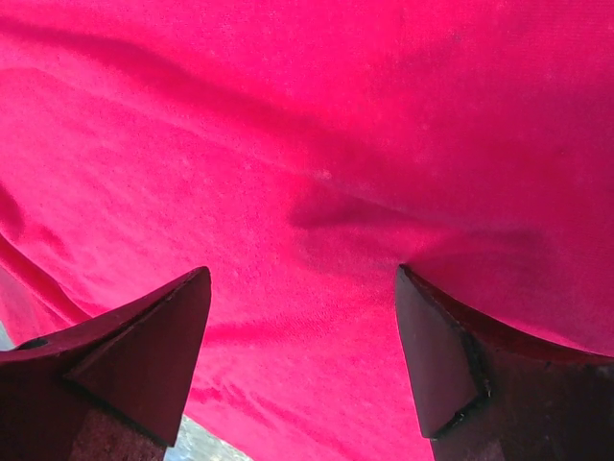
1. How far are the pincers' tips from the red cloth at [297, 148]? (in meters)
0.049 m
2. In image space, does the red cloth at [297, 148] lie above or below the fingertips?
above
